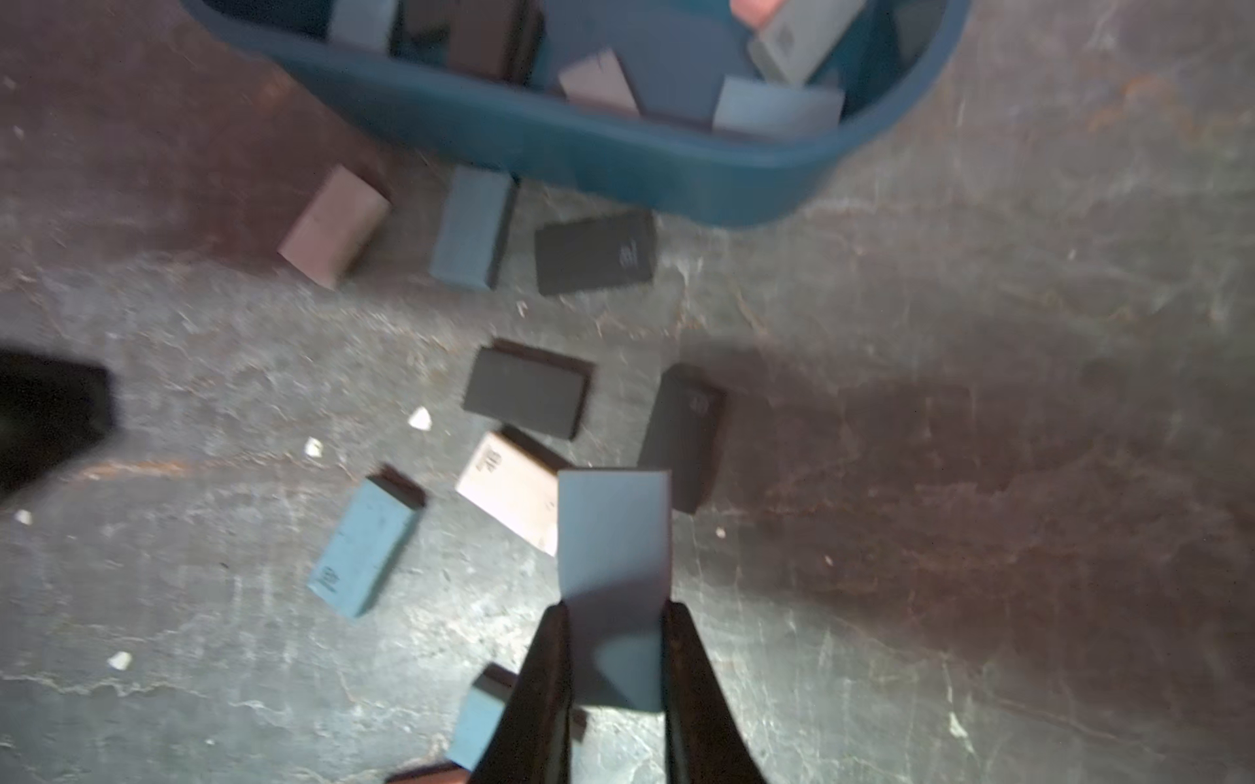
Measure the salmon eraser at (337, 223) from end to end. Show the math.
Actual size ~ 4.4 cm
Endpoints: (303, 272), (366, 183)
Size in the image = sqrt((366 - 303)**2 + (272 - 183)**2) = 109 px
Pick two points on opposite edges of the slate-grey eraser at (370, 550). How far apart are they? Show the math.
Actual size ~ 2.5 cm
Endpoints: (336, 531), (392, 563)
Size in the image = sqrt((392 - 336)**2 + (563 - 531)**2) = 64 px
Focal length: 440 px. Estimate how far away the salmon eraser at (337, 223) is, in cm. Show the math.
Depth = focal length * actual size / size in the image = 440 * 4.4 / 109 = 17.8 cm
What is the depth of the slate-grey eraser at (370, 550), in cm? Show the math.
Depth = focal length * actual size / size in the image = 440 * 2.5 / 64 = 17.2 cm
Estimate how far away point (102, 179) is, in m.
0.21
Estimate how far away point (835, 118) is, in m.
0.16
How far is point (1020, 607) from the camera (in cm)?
14.9
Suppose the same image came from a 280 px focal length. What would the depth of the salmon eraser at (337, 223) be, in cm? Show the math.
Depth = focal length * actual size / size in the image = 280 * 4.4 / 109 = 11.3 cm
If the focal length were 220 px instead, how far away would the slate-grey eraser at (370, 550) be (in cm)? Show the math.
Depth = focal length * actual size / size in the image = 220 * 2.5 / 64 = 8.6 cm
